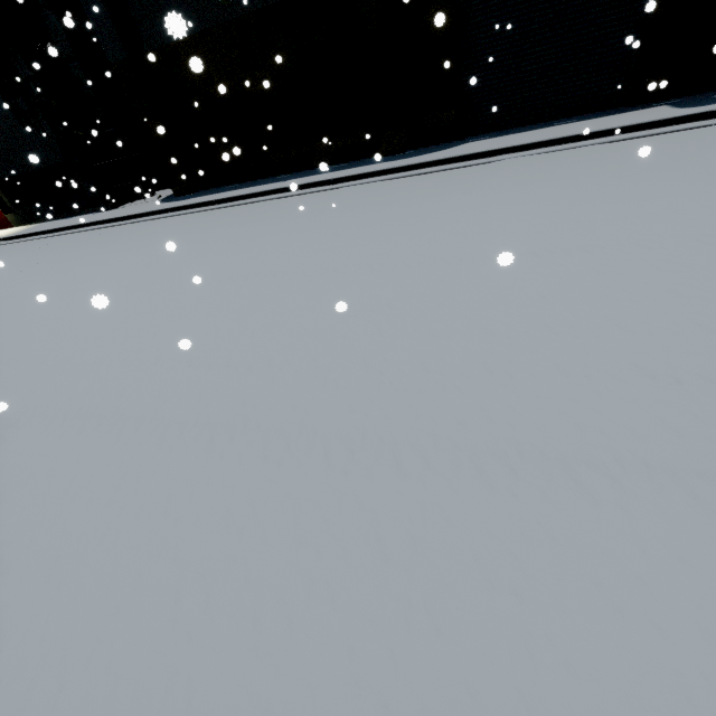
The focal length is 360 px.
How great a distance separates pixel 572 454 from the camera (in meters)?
2.66

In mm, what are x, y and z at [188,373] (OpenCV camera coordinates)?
(-2225, 198, 4699)

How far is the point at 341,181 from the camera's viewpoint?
39.7 ft

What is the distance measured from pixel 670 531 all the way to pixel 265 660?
8.20 feet

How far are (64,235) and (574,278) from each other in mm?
20828

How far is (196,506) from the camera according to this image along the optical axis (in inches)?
118

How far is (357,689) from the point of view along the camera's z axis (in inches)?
73.9

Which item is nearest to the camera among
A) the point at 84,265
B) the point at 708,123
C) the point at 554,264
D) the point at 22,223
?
the point at 554,264

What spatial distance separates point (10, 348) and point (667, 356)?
32.9 feet

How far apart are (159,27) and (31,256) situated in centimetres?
989

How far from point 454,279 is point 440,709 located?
15.1 feet

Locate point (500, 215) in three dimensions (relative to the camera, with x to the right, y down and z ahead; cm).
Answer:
(271, -271, 681)

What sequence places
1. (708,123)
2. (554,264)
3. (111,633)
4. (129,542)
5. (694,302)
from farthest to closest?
(708,123)
(554,264)
(694,302)
(129,542)
(111,633)

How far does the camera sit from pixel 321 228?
862cm

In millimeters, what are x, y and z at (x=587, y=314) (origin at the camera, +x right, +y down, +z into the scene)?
(2509, -470, 3906)

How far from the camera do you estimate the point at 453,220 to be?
280 inches

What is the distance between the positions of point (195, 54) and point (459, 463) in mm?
17531

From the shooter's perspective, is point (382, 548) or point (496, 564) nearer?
point (496, 564)

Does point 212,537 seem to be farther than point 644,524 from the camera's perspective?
Yes

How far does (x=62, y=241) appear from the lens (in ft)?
50.7

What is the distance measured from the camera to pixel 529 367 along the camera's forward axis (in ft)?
11.3

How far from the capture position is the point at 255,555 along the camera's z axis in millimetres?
2562

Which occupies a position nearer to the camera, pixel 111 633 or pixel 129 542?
pixel 111 633
